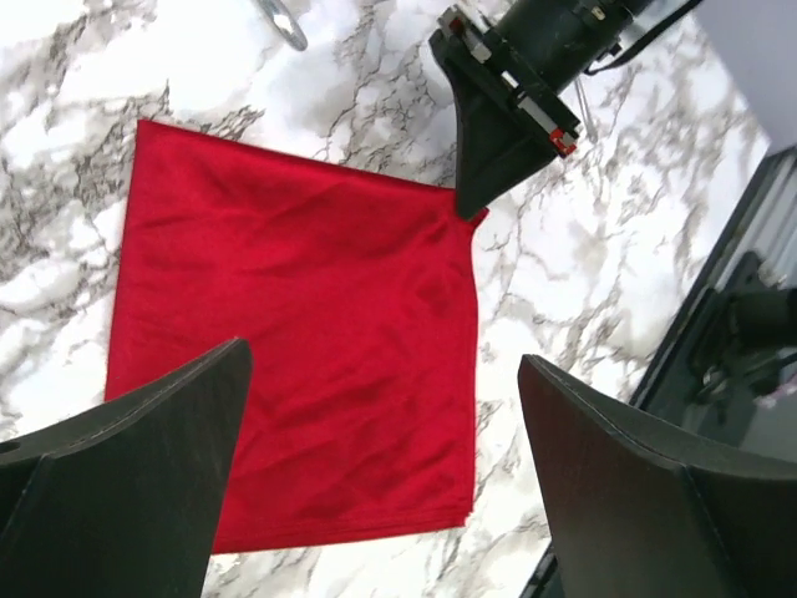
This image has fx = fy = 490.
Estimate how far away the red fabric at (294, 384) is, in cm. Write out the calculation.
Actual size ≈ 24.2 cm
Endpoints: (280, 547), (314, 161)
Size in the image = √((314 - 280)² + (547 - 161)²) = 387 px
Distance from the camera = focal length · actual size / size in the image = 490 · 24.2 / 387 = 30.6 cm
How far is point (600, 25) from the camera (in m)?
0.260
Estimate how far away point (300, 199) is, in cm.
31.6
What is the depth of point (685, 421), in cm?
47.2
